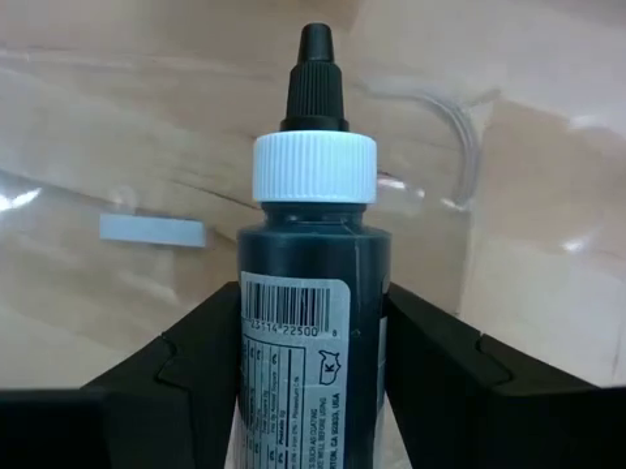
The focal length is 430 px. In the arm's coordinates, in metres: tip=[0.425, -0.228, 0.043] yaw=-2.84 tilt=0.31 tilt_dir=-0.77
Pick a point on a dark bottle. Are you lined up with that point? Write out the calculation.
Dark bottle: pixel (314, 325)
Going straight down, the gripper lands at: (316, 306)
Gap right in the picture ~ 0.000 m
Gap up in the picture ~ 0.001 m
Picture right, in the arm's axes = (cos(yaw), sin(yaw)) = (cos(-2.84), sin(-2.84)) = (-0.955, -0.297)
Picture up, in the arm's axes = (-sin(yaw), cos(yaw)) = (0.297, -0.955)
Move = gap right * picture right + gap up * picture up = 0.000 * (-0.955, -0.297) + 0.001 * (0.297, -0.955) = (0.000, -0.001) m
New position = tip + move = (0.425, -0.228) + (0.000, -0.001) = (0.425, -0.229) m
Distance to move = sqrt(0.000**2 + (-0.001)**2) = 0.001 m
Lined up (within 0.02 m)? 0.001 < 0.02, so yes
